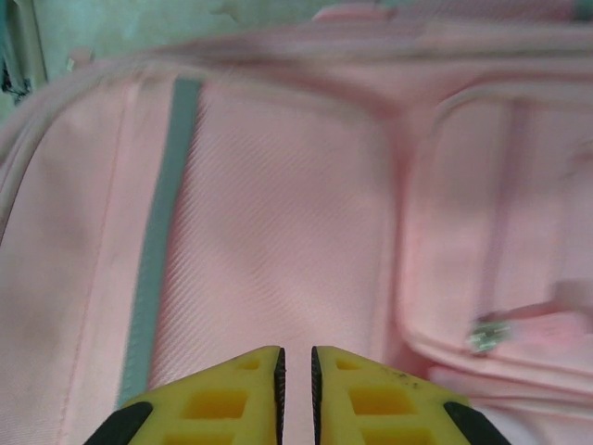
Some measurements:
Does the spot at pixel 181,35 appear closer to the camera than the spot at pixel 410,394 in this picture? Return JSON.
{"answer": false}
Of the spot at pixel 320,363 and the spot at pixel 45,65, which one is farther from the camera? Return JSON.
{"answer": "spot at pixel 45,65"}
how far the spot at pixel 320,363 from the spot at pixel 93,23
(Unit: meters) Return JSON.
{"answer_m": 0.386}
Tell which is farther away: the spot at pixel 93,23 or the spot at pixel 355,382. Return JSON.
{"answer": "spot at pixel 93,23"}
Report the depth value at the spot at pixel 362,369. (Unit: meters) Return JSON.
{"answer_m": 0.075}
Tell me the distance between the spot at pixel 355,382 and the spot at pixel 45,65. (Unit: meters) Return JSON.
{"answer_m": 0.428}
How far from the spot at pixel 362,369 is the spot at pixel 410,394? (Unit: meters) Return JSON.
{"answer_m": 0.011}
